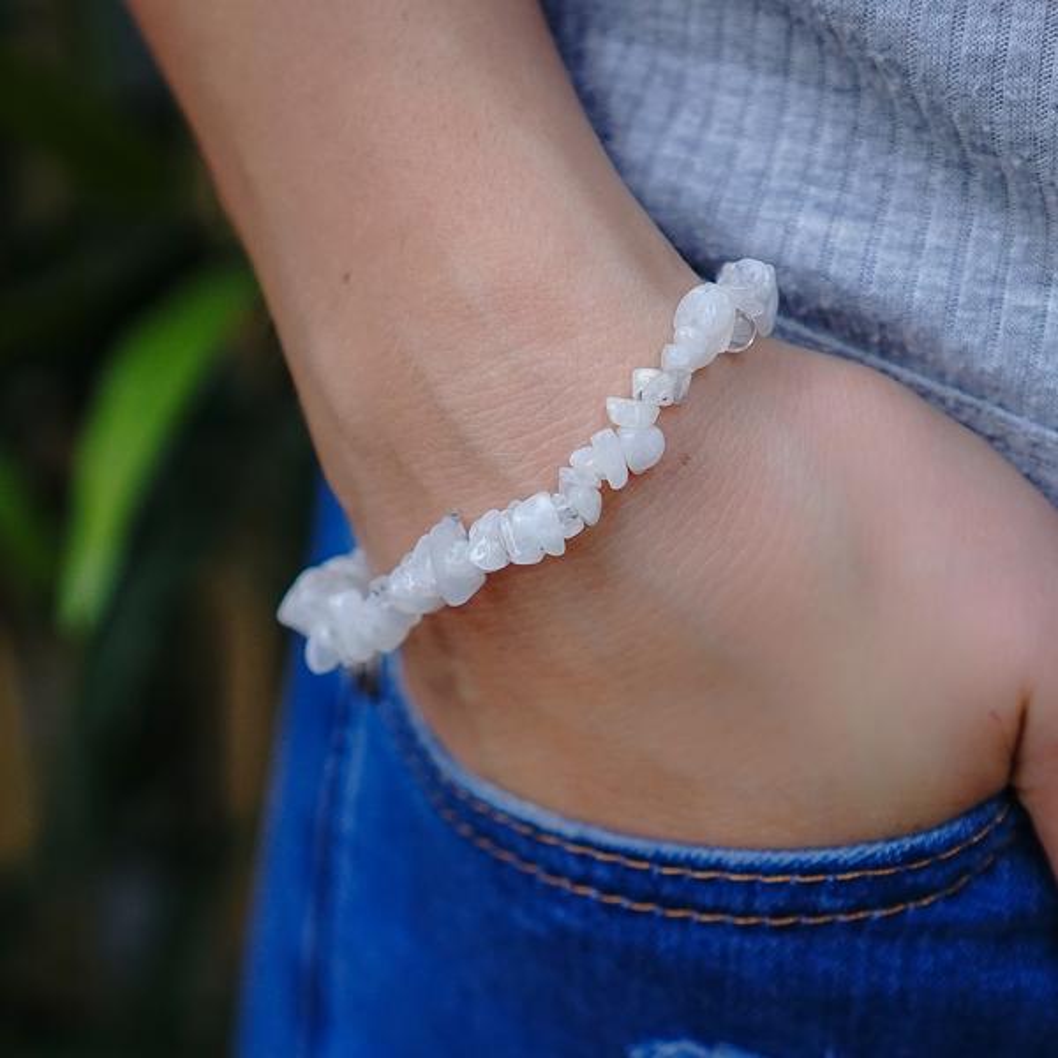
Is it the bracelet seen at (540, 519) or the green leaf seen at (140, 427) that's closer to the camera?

The bracelet.

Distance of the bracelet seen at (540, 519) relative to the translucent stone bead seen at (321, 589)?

4.6 cm.

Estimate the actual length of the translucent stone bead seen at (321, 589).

1.4 cm.

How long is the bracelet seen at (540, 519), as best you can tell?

7.2 cm.

